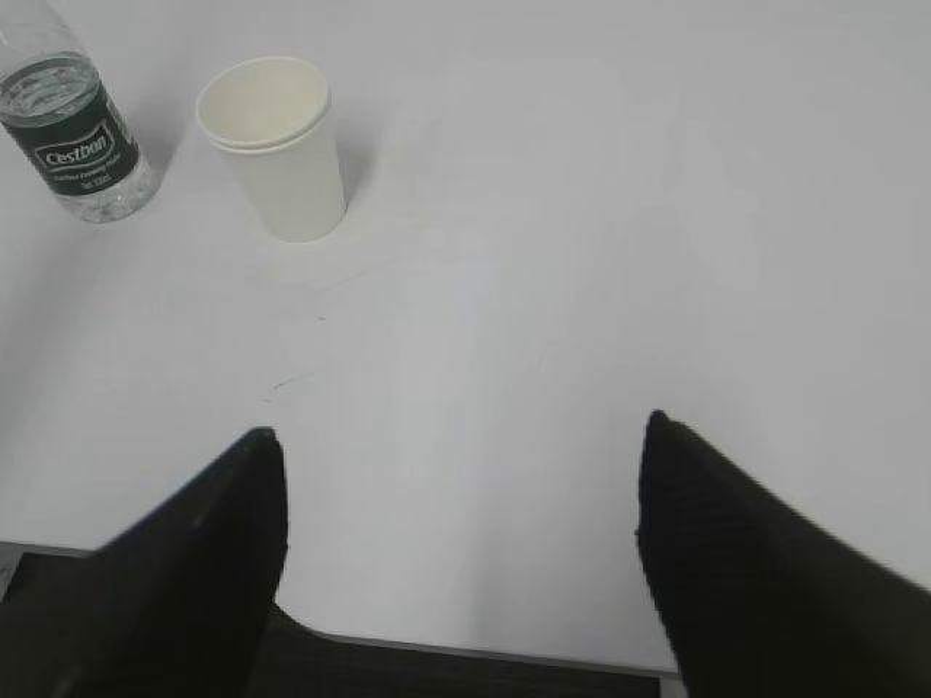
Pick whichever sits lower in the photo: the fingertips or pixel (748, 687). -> pixel (748, 687)
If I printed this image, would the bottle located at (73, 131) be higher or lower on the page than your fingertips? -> higher
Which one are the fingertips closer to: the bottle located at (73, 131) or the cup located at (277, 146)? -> the cup
